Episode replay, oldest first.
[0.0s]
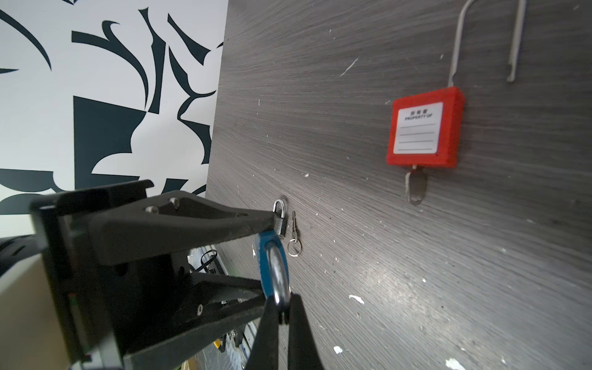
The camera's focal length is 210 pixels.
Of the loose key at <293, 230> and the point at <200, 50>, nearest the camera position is the loose key at <293, 230>.
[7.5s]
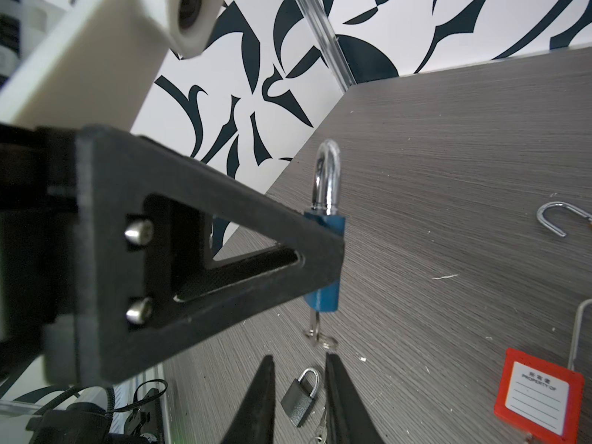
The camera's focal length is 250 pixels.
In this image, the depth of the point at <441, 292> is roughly 24.7cm.
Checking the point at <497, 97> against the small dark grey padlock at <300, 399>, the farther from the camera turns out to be the point at <497, 97>.
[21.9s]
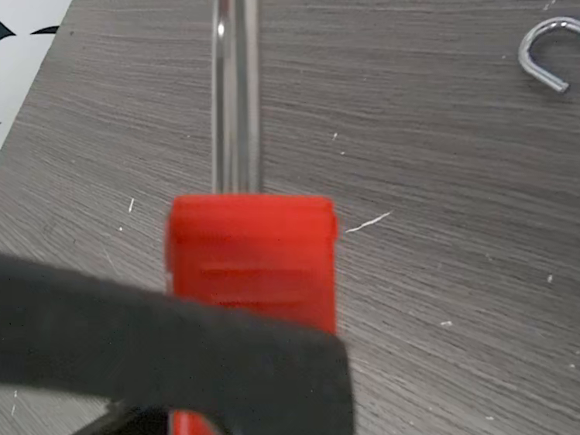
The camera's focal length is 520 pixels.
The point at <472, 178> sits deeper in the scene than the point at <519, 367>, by 4.0cm.
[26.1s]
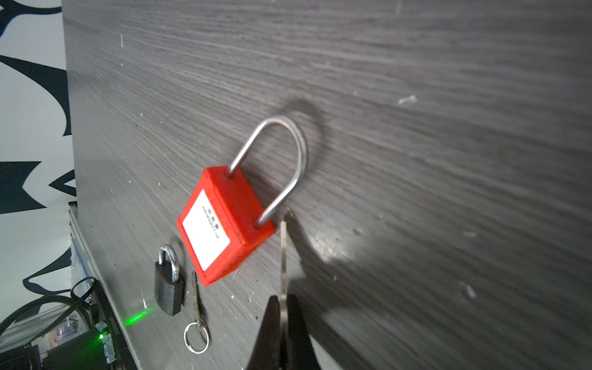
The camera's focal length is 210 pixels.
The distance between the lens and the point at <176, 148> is 14.6cm.
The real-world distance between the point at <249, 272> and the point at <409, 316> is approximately 7.6cm.
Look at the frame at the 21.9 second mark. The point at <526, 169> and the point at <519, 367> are 8.0cm apart.
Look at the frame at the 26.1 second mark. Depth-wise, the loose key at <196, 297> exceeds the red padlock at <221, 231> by 5.7cm.
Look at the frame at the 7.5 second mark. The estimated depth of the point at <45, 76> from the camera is 7.3cm.
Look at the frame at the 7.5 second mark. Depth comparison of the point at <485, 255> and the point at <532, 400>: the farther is the point at <485, 255>.
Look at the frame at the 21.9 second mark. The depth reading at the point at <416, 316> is 23.6cm.
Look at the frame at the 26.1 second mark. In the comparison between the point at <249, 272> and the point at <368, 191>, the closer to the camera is the point at <368, 191>.
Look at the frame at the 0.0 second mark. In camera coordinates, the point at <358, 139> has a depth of 20.2cm.
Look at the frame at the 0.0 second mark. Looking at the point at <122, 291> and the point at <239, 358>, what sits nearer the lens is the point at <122, 291>.
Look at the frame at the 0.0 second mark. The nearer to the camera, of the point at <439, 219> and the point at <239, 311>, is the point at <239, 311>.
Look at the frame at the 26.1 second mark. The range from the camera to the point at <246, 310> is 11.9cm.
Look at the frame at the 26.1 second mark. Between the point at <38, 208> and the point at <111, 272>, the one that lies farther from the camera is the point at <38, 208>.
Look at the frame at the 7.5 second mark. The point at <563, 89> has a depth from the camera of 29.3cm.
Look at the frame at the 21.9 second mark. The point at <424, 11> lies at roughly 30.0cm from the camera.
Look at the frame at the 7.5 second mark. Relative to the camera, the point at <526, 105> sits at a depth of 31.1cm.
